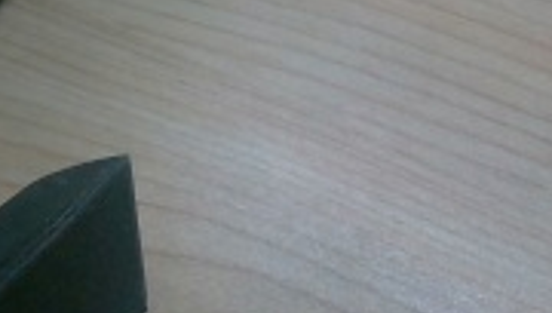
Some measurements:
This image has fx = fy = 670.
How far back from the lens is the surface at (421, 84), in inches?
~5.1 inches
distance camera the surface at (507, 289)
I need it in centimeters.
~11.0 centimeters
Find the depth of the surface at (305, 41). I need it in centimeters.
~13.9 centimeters
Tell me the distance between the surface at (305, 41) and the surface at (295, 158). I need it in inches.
~1.1 inches
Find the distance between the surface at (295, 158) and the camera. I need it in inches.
~5.0 inches
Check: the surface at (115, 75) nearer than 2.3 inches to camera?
no
